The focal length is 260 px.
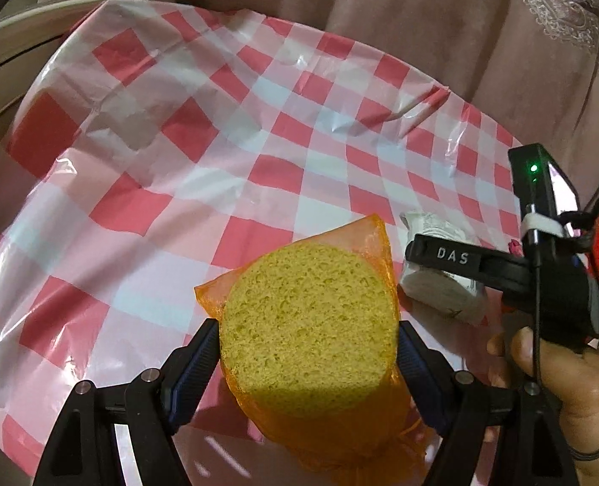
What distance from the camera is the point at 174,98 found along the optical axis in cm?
21.1

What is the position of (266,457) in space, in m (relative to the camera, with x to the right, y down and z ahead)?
(-0.019, 0.116, 0.106)

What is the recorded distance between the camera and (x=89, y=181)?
0.504 feet

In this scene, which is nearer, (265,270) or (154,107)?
(265,270)

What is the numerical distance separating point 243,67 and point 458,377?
426mm

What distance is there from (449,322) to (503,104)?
1.716 ft

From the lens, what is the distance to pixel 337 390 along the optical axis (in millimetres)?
85

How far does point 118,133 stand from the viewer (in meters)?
0.170

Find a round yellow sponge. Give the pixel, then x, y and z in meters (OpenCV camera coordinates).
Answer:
(307, 321), at (0.003, 0.030, 0.098)

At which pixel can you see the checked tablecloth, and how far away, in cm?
(175, 181), 21.8 cm

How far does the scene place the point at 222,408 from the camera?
119mm

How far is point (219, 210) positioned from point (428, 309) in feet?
0.669

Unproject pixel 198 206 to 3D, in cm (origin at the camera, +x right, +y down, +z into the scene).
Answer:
(-8.6, -3.2, 21.0)

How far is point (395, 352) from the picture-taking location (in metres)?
0.093

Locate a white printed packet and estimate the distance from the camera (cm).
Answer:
[443, 296], 18.5 cm

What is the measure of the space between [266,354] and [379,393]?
4.8 centimetres

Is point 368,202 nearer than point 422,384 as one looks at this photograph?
No

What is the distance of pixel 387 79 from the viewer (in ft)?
1.268

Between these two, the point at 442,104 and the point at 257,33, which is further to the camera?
the point at 442,104

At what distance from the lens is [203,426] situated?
109 mm
